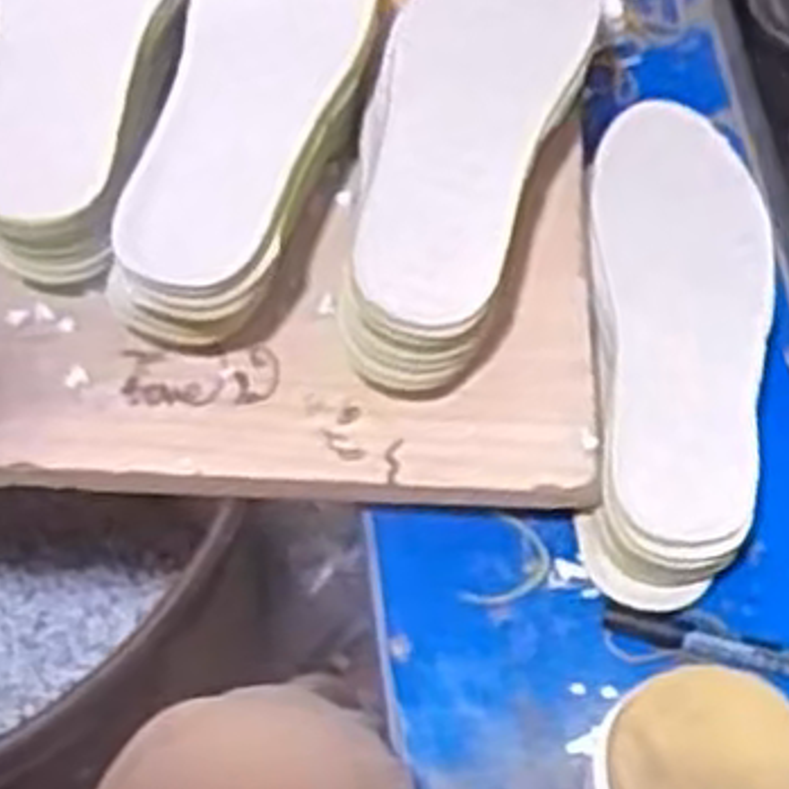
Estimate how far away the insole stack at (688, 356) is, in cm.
74.1
